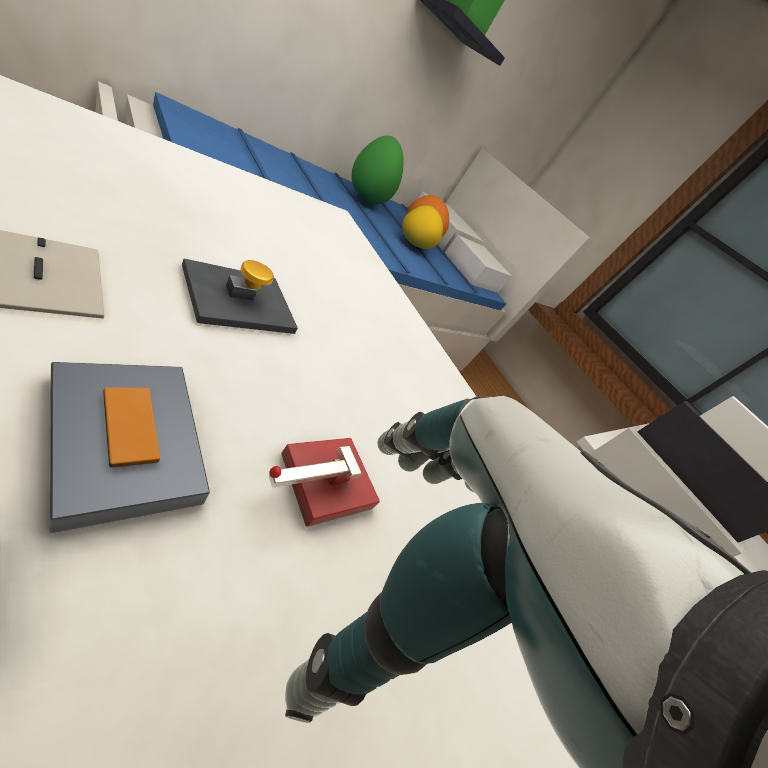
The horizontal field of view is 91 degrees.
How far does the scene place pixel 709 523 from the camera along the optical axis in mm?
1138

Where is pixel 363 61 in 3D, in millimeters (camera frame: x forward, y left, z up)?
(2061, 112, 1756)

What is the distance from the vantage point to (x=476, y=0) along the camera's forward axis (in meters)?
1.825

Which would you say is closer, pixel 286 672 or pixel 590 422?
pixel 286 672

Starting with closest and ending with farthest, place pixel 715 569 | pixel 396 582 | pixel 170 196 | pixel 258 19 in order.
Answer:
pixel 715 569
pixel 396 582
pixel 170 196
pixel 258 19

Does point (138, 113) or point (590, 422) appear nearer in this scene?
point (138, 113)

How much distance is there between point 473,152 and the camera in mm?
2800

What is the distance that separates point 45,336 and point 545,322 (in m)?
2.932

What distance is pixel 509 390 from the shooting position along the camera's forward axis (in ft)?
10.923

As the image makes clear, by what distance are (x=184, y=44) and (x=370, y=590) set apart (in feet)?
7.755

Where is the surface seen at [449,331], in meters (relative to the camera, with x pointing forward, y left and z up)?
(2.404, -0.416, 0.334)

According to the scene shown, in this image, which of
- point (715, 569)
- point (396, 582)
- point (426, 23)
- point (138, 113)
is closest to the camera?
point (715, 569)

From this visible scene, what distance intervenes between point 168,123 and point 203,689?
1977 millimetres

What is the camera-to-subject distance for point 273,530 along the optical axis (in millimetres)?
411

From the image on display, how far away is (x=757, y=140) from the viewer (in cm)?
221.4

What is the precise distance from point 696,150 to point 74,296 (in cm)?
343.2

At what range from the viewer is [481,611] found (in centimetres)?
8.8

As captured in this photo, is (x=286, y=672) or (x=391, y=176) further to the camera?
(x=391, y=176)

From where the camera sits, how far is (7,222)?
0.495 m

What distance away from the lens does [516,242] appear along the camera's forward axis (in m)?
2.551

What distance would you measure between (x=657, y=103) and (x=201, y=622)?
12.312 feet

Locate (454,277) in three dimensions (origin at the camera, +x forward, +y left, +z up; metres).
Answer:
(2.257, -0.420, 0.635)

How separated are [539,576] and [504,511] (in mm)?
20
